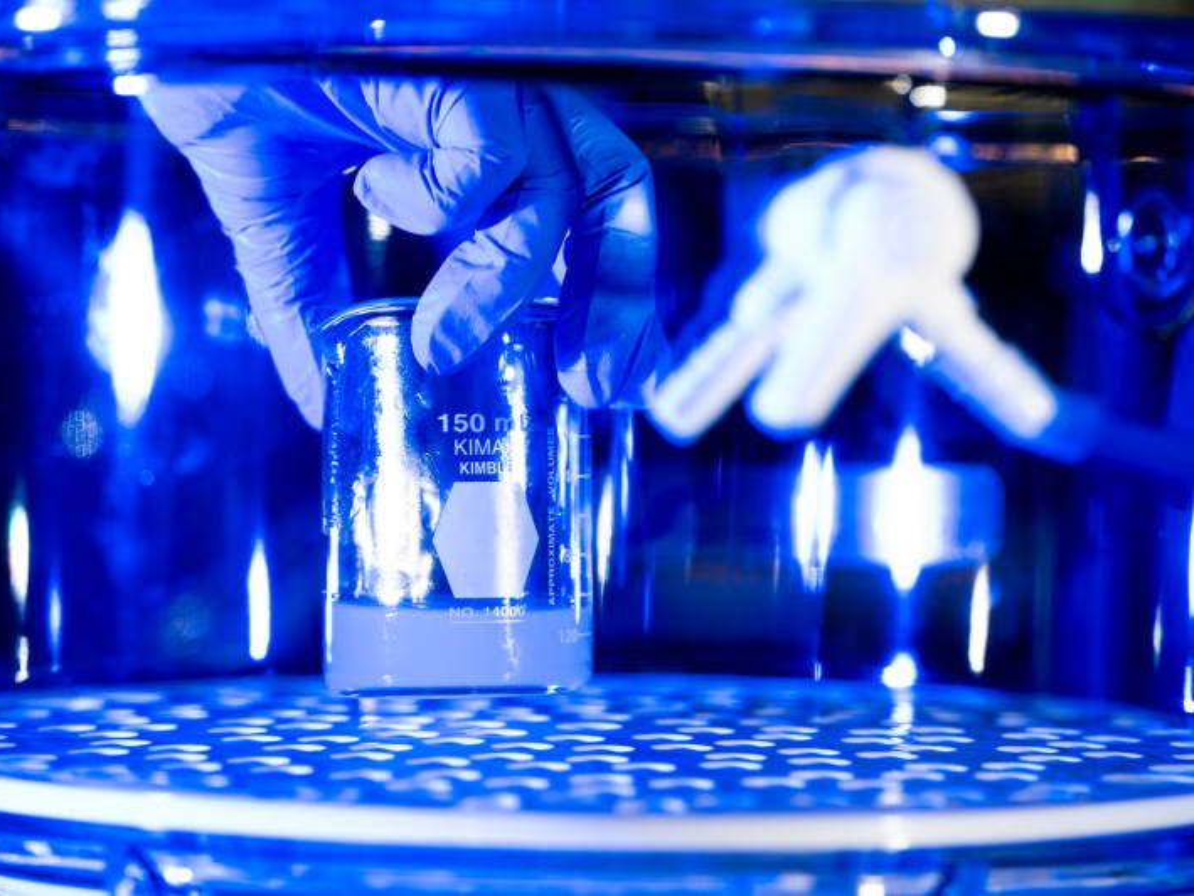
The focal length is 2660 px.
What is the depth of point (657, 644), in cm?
60.3
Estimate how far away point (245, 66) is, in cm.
48.7
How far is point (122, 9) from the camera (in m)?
0.480
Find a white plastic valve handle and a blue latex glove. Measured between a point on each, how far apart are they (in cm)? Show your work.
White plastic valve handle: pixel (852, 302), depth ≈ 48.5 cm
Blue latex glove: pixel (435, 189), depth ≈ 52.2 cm
Difference in the image plane ≈ 8.1 cm
Depth difference = 52.2 − 48.5 = 3.7 cm
Total distance = √(difference in the image plane² + depth difference²) = √(8.1² + 3.7²) = 8.9 cm
